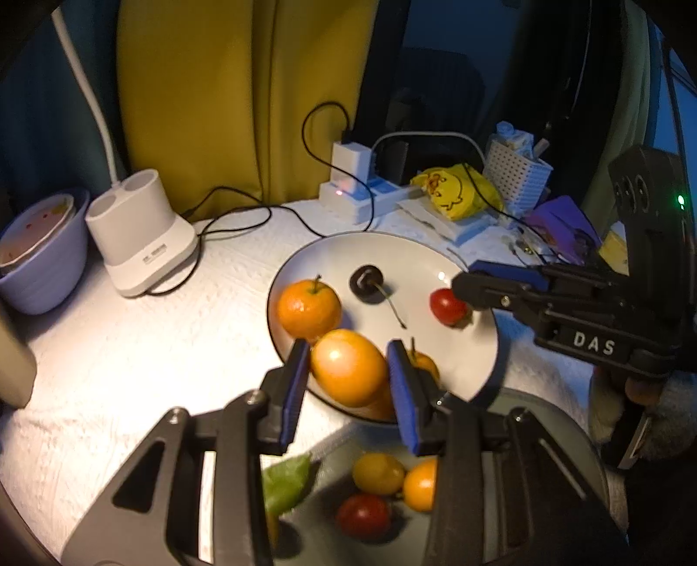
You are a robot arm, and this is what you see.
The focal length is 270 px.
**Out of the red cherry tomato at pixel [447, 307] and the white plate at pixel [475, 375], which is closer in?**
white plate

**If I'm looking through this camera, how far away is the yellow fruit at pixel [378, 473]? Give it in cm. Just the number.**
10.9

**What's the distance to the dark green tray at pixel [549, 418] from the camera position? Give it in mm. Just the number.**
153

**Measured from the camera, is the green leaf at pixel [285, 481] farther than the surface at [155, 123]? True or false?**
false

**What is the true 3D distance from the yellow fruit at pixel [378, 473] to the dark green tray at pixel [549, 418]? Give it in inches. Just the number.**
6.4

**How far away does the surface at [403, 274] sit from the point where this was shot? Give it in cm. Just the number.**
24.5

